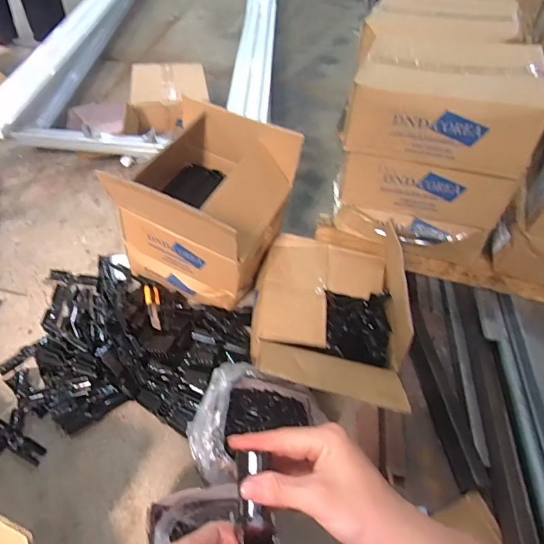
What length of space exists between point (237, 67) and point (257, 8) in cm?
54.4

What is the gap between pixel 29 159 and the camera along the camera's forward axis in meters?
1.319

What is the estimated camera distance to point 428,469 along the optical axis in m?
0.897

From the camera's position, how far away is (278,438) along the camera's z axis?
0.376 m

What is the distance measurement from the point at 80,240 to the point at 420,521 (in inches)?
41.72

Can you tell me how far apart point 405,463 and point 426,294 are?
43.0 centimetres

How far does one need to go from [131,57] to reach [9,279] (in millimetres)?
1355

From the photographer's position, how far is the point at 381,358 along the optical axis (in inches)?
35.55

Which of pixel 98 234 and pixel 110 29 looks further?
pixel 110 29

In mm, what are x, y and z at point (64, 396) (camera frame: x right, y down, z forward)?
(-438, 260, 835)

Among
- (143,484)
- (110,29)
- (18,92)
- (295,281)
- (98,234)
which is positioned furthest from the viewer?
(110,29)

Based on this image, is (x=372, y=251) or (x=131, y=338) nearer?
(x=131, y=338)

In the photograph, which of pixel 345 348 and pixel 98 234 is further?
pixel 98 234

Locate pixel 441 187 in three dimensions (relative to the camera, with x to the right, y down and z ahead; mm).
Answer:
(324, -170, 872)

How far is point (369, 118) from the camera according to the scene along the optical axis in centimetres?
78.4

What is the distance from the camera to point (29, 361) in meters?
0.872

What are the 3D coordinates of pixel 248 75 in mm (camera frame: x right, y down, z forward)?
(-89, -693, 1444)

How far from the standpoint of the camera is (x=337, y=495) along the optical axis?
1.127 ft

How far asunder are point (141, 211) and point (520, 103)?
2.285ft

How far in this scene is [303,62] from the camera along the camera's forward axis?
2088 mm

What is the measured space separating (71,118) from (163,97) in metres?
0.320

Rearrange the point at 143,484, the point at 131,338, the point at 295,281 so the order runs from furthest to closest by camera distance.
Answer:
the point at 295,281, the point at 131,338, the point at 143,484

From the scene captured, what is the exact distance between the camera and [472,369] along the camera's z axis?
102.5 cm
